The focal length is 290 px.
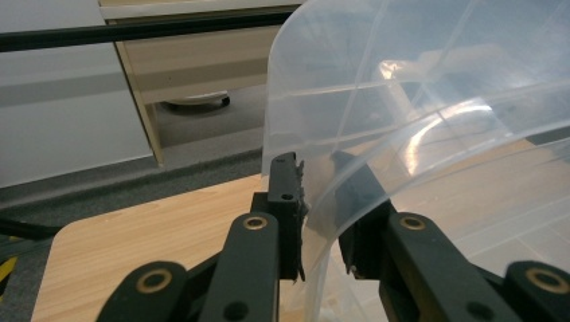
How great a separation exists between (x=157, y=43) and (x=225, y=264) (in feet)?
4.279

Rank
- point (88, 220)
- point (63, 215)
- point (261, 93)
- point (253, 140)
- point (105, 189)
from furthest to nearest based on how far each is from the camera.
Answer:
point (261, 93)
point (253, 140)
point (105, 189)
point (63, 215)
point (88, 220)

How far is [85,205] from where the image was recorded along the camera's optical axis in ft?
4.054

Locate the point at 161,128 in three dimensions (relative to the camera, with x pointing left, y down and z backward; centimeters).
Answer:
(72.3, -19.1, -170.3)

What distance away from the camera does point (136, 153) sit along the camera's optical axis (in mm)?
1355

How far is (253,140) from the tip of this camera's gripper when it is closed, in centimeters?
153.2

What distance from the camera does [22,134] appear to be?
3.668ft

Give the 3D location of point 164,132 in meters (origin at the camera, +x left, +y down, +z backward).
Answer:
(0.696, -0.165, -1.677)

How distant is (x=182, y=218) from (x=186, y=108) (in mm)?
1626

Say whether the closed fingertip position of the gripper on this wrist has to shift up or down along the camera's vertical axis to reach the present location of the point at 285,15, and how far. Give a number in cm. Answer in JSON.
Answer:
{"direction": "up", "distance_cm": 48.4}

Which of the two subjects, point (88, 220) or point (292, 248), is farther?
point (88, 220)

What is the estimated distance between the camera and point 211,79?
1327 mm

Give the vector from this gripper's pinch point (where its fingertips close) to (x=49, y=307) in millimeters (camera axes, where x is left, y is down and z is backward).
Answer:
(262, 155, -197)

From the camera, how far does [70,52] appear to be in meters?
1.033

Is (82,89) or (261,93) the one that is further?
(261,93)

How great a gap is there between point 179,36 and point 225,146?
0.594 meters

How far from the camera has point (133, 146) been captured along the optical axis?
1330 millimetres

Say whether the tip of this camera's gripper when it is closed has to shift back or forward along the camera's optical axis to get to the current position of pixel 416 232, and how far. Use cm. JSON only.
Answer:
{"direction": "back", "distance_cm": 4.3}

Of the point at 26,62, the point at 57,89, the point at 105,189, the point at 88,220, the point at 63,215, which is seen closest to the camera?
the point at 88,220

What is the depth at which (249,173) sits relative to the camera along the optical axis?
1411 millimetres

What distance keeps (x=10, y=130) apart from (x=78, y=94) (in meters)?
0.282

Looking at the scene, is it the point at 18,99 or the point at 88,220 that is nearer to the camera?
the point at 88,220

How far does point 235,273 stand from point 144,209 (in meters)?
0.414

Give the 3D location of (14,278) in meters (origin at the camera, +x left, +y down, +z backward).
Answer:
(0.897, 0.390, -0.960)

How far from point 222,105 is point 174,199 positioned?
157.1 centimetres

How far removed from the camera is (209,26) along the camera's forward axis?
882mm

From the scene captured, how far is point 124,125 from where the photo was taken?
1.258 metres
